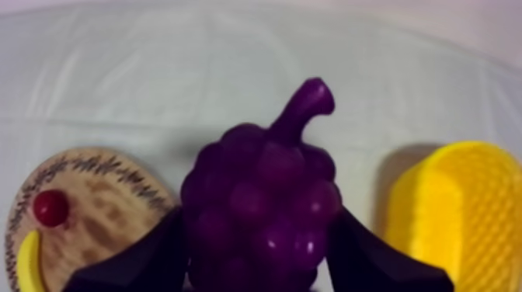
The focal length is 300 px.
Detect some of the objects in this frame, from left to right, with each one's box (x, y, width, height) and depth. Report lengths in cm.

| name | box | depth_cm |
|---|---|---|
| round wooden plate | [5, 148, 174, 144] | 32.8 |
| yellow banana | [16, 230, 30, 62] | 27.5 |
| red ball | [33, 189, 36, 39] | 28.8 |
| yellow plastic basket | [385, 141, 137, 151] | 36.0 |

